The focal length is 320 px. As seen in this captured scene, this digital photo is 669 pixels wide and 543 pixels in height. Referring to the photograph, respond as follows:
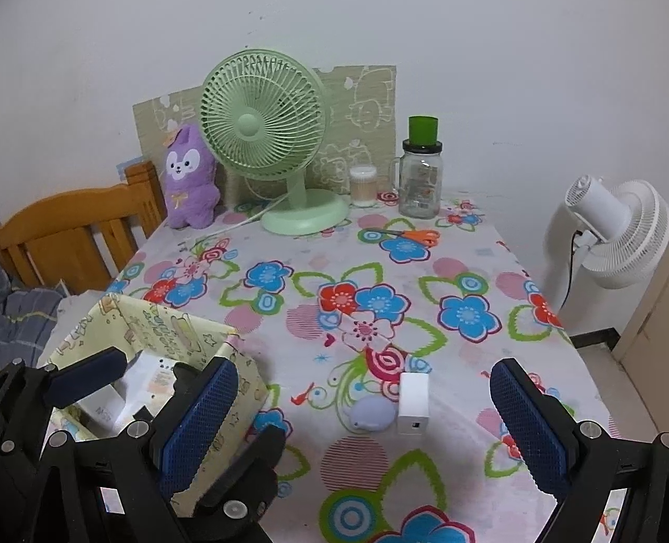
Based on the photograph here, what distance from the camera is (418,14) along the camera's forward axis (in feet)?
1.541

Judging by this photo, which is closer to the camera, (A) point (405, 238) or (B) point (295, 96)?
(B) point (295, 96)

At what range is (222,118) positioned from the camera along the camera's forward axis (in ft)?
1.402

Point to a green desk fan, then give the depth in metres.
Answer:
(267, 123), 0.415 metres

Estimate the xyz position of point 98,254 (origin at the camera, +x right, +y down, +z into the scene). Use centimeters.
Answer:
(-72.3, -5.1, 78.6)

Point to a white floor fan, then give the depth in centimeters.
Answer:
[617,232], 51.0 centimeters

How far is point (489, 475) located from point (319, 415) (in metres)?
0.167

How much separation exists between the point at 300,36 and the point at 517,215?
0.663 m

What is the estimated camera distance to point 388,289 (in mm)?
426

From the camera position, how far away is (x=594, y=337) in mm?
1032

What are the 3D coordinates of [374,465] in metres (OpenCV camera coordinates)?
(0.031, 0.166, 0.239)

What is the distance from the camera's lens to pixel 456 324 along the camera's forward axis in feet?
1.186

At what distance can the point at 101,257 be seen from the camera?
0.801 meters

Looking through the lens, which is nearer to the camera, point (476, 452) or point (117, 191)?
point (476, 452)

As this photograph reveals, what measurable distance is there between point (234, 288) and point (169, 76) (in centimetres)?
50.6

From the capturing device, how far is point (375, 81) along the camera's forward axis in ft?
1.851

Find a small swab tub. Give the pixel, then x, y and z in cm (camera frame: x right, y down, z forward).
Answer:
[363, 185], at (5.6, -16.9, 61.8)

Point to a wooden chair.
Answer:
[78,227]

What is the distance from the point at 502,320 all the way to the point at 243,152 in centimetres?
43.5

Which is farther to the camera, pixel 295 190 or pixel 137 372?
pixel 295 190

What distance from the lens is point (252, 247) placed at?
54.9 cm

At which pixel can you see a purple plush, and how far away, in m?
(191, 180), 0.588 m

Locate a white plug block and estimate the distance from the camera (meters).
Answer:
(413, 402), 0.249 meters
